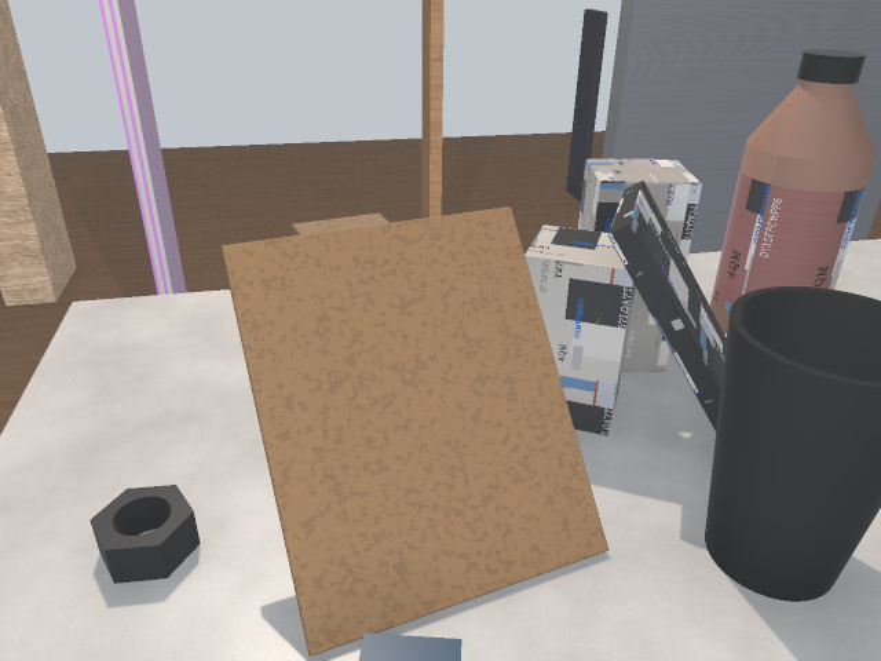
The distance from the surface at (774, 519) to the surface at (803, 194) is 206 mm.
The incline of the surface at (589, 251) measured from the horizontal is 0°.
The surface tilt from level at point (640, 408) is 0°.
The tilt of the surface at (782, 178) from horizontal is 90°.
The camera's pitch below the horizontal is 29°.
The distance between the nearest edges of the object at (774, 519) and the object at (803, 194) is 138 mm.
